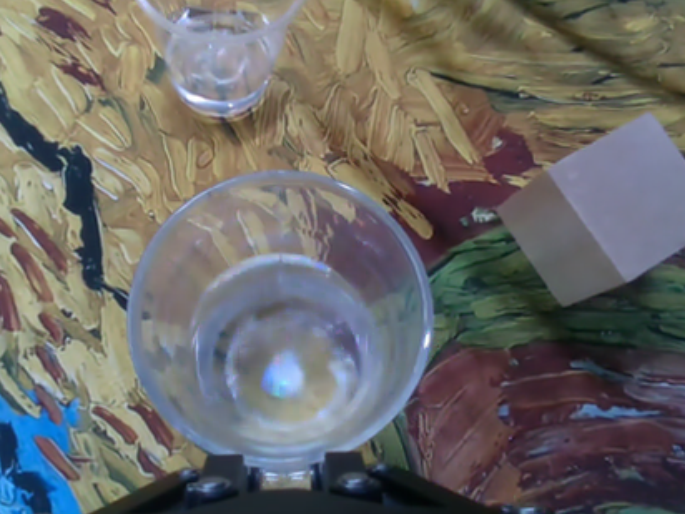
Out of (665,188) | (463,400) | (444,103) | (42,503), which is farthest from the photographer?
(444,103)

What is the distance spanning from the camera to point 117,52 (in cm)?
37.1

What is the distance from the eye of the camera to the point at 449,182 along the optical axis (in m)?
0.384

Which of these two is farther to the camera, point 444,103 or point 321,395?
point 444,103

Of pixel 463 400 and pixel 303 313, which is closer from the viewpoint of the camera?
pixel 303 313

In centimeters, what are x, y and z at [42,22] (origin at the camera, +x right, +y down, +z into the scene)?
(-15.0, -11.7, 36.8)

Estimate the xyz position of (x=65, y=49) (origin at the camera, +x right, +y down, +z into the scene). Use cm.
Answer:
(-13.7, -10.3, 36.7)

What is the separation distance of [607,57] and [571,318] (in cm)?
14.5

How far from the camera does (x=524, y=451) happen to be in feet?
1.168

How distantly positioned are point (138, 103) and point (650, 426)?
11.46 inches

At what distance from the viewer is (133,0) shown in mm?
379

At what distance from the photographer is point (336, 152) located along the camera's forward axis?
1.219ft

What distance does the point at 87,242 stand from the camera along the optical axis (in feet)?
1.130

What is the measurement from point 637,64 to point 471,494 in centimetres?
24.6

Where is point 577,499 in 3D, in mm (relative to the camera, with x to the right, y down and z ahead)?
(108, 111, 354)

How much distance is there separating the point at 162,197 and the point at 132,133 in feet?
0.117

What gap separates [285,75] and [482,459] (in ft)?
0.693

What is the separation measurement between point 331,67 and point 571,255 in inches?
5.98

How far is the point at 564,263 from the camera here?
1.158ft

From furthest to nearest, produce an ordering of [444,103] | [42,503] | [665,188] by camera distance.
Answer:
[444,103], [665,188], [42,503]

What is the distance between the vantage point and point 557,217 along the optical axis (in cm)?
33.9

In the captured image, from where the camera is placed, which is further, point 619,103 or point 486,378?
point 619,103

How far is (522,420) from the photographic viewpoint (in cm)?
36.0
